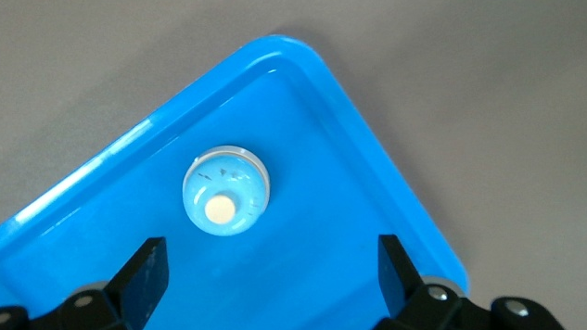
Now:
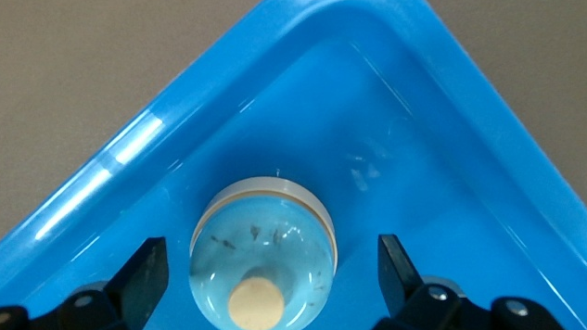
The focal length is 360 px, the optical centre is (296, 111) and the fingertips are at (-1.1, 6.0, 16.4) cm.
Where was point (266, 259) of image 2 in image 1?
[228, 187]
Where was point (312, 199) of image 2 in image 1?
[256, 159]
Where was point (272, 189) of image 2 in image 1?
[234, 152]
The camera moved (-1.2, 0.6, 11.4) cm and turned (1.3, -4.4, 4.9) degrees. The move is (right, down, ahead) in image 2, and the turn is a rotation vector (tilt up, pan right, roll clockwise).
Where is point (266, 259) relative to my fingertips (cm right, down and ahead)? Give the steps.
Match in image 1: (228, 187)
Lens distortion: small
Without the rotation = (228, 187) rotated by (-1.3, 4.4, -4.9) degrees = (263, 199)
Parallax in y = 199 − 259 = -60 px
Pixels from centre = 199 − 111 = 88 px
Depth = (focal length × move down − pixels from centre × move ahead) / parallax = (360 × 0.6 − 88 × 11.4) / (-60) = (216 − 1003.2) / (-60) = -787.2 / (-60) = 13.1 cm
Right of the camera = (x − centre x) × depth / focal length = (266 − 296) × 13.1 / 360 = -1.1 cm
Down from the camera = (y − centre y) × depth / focal length = (259 − 111) × 13.1 / 360 = 5.4 cm
Offset = (right, down, depth) − fingertips = (-1.1, 5.4, 13.1) − (-1.1, 6.0, 16.4) = (0.0, -0.6, -3.3) cm
Between the fingers? maybe
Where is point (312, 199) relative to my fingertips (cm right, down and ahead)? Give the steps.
Match in image 1: (256, 159)
Lens distortion: small
Without the rotation = (256, 159) rotated by (-1.3, 4.4, -4.9) degrees = (288, 169)
Parallax in y = 169 − 199 = -30 px
Pixels from centre = 169 − 111 = 58 px
Depth = (focal length × move down − pixels from centre × move ahead) / parallax = (360 × 0.6 − 58 × 11.4) / (-30) = (216 − 661.2) / (-30) = -445.2 / (-30) = 14.8 cm
Right of the camera = (x − centre x) × depth / focal length = (312 − 296) × 14.8 / 360 = 0.7 cm
Down from the camera = (y − centre y) × depth / focal length = (199 − 111) × 14.8 / 360 = 3.6 cm
Offset = (right, down, depth) − fingertips = (0.7, 3.6, 14.8) − (-1.1, 6.0, 16.4) = (1.8, -2.4, -1.6) cm
Between the fingers? no
